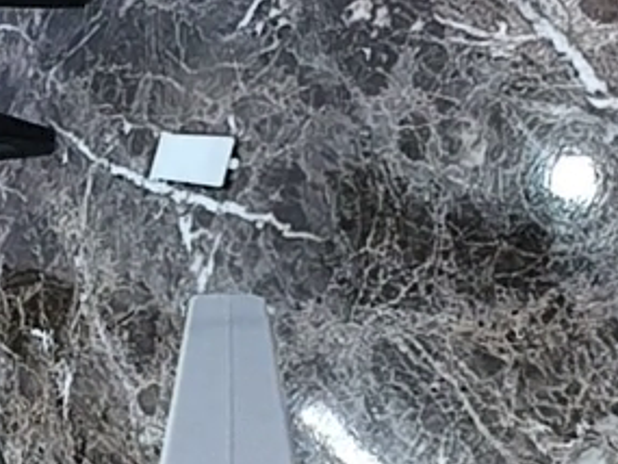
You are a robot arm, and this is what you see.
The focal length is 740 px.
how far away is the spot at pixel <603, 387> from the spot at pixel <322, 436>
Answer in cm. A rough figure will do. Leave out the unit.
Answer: 11
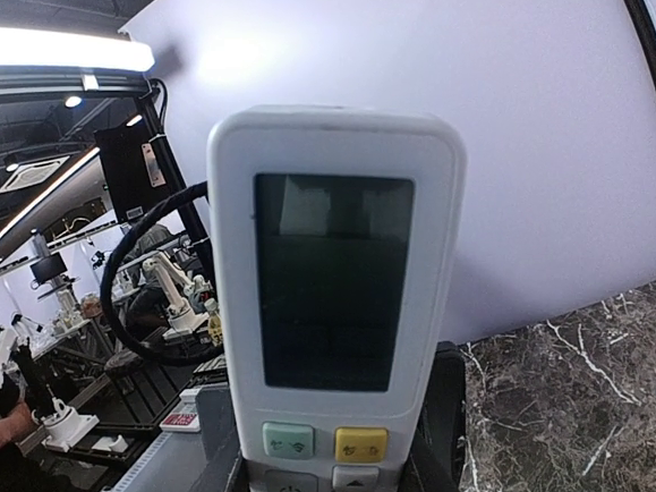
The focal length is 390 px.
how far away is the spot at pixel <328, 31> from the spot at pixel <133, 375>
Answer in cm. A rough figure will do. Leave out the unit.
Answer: 199
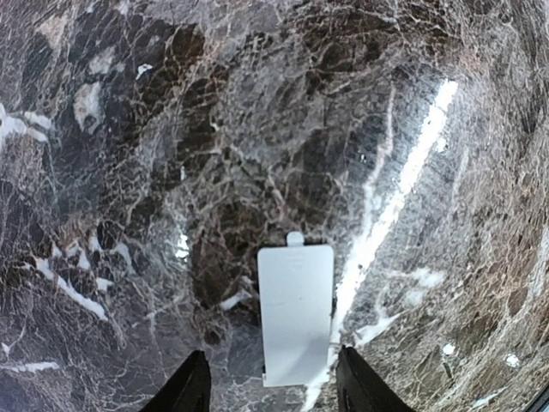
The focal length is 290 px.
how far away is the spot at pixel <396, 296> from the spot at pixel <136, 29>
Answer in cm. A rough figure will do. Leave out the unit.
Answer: 13
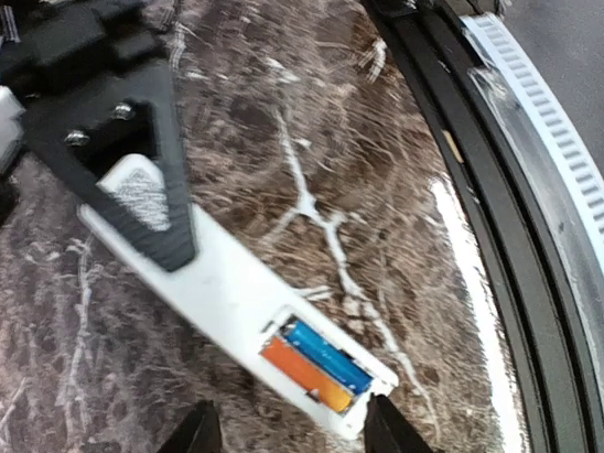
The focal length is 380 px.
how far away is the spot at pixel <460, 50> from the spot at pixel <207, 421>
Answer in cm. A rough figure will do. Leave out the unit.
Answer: 35
